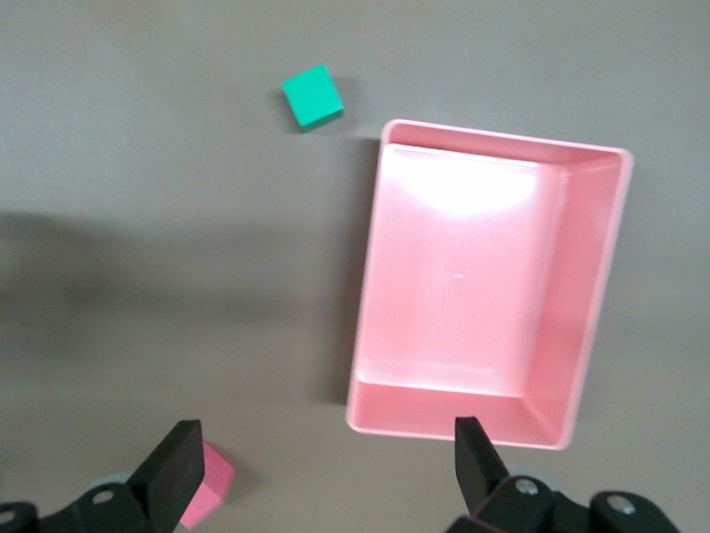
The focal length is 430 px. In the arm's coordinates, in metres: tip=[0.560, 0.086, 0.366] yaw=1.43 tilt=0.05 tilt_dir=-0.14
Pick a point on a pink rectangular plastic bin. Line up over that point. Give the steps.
Pink rectangular plastic bin: at (494, 227)
Spot straight below the gripper: (345, 268)
Offset right in the picture ≈ 0.180 m
Offset up in the picture ≈ 0.048 m
Picture right, in the arm's axes = (cos(yaw), sin(yaw)) = (cos(1.43), sin(1.43)) = (0.140, 0.990)
Picture up, in the arm's axes = (-sin(yaw), cos(yaw)) = (-0.990, 0.140)
Move = offset right × picture right + offset up × picture up = 0.180 × (0.140, 0.990) + 0.048 × (-0.990, 0.140) = (-0.022, 0.185) m
New position = tip + move = (0.560, 0.086) + (-0.022, 0.185) = (0.538, 0.271) m
Length of the move = √((-0.022)² + 0.185²) = 0.186 m
Lined up to begin with (within 0.02 m)? 0.186 ≥ 0.02, so no
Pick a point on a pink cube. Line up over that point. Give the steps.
Pink cube: at (211, 494)
Spot straight below the gripper: (345, 268)
Offset right in the picture ≈ -0.165 m
Offset up in the picture ≈ -0.267 m
Picture right, in the arm's axes = (cos(yaw), sin(yaw)) = (cos(1.43), sin(1.43)) = (0.140, 0.990)
Picture up, in the arm's axes = (-sin(yaw), cos(yaw)) = (-0.990, 0.140)
Move = offset right × picture right + offset up × picture up = -0.165 × (0.140, 0.990) + (-0.267) × (-0.990, 0.140) = (0.241, -0.201) m
New position = tip + move = (0.560, 0.086) + (0.241, -0.201) = (0.801, -0.115) m
Length of the move = √(0.241² + (-0.201)²) = 0.314 m
Lined up to begin with (within 0.02 m)? 0.314 ≥ 0.02, so no
